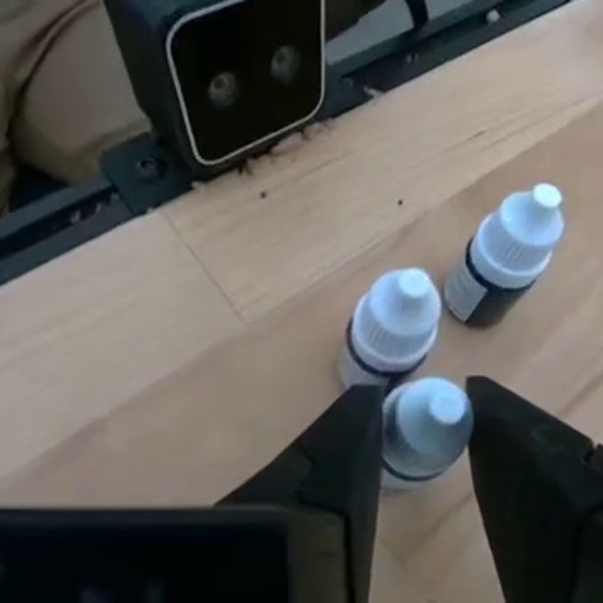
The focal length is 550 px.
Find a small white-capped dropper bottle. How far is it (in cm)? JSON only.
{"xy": [426, 404], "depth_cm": 9.6}
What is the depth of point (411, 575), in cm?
12.1
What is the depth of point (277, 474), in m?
0.067
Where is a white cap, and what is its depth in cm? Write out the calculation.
Location: (520, 233)
Opposite edges: (483, 275), (561, 197)
Size in the image = √((561 − 483)² + (275 − 197)²) = 110 px
True size ≈ 2.5 cm
Distance from the camera = focal length × true size / size in the image = 550 × 2.5 / 110 = 12.5 cm
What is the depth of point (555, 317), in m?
0.154
